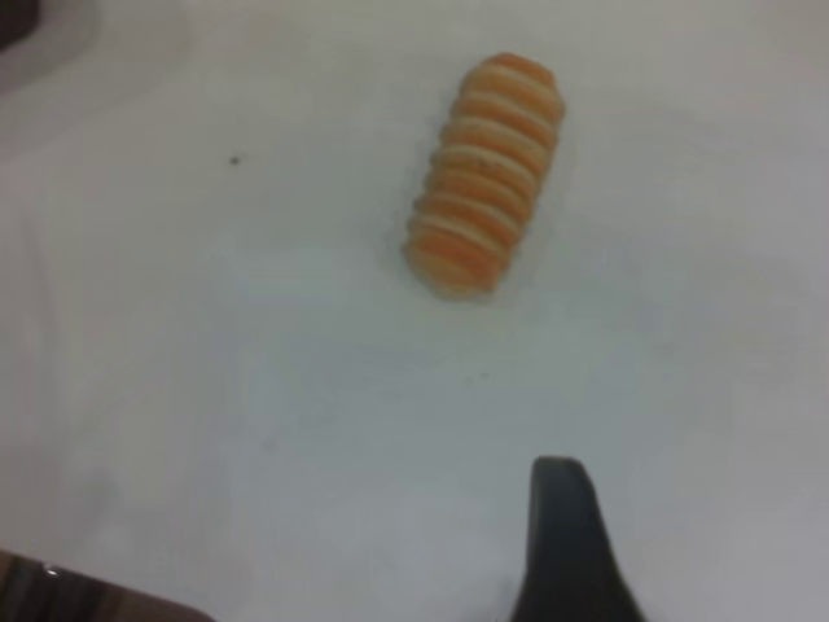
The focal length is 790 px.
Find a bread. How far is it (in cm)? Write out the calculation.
Position in the image: (499, 139)
Opposite edges: (433, 157), (536, 195)
Size in the image = √((536 − 433)² + (195 − 157)²) = 110 px
True size ≈ 6.0 cm
Distance from the camera = focal length × true size / size in the image = 790 × 6.0 / 110 = 43.1 cm
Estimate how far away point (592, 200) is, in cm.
45.7
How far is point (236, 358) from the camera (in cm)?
42.7
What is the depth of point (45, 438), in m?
0.414
